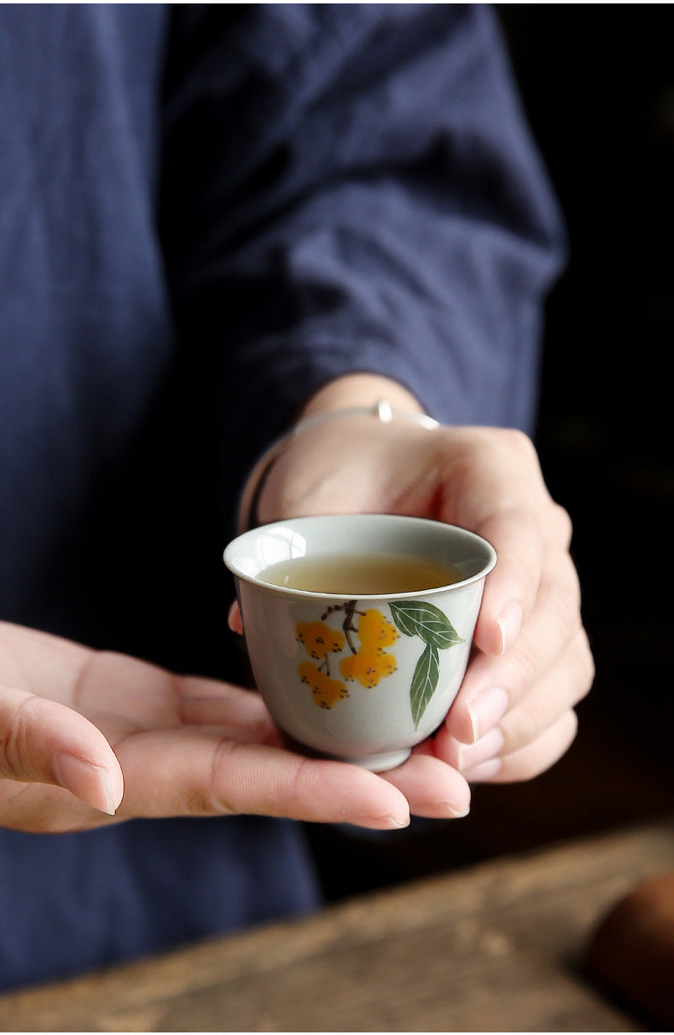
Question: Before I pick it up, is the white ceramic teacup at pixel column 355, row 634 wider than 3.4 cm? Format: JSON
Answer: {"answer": true}

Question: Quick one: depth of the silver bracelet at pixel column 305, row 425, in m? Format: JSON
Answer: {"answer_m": 0.429}

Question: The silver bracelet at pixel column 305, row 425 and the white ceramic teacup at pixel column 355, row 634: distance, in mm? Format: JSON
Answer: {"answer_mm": 116}

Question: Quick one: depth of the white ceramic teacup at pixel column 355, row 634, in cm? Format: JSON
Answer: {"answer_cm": 32.7}

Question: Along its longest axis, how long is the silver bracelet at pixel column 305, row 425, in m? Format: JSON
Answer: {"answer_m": 0.061}

